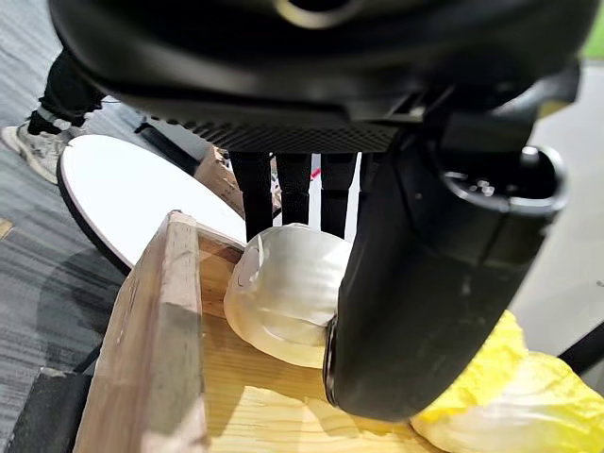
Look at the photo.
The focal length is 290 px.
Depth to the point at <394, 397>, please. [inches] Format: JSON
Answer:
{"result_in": 2.9}
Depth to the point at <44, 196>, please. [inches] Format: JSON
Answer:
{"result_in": 39.6}
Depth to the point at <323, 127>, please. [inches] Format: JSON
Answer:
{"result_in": 2.5}
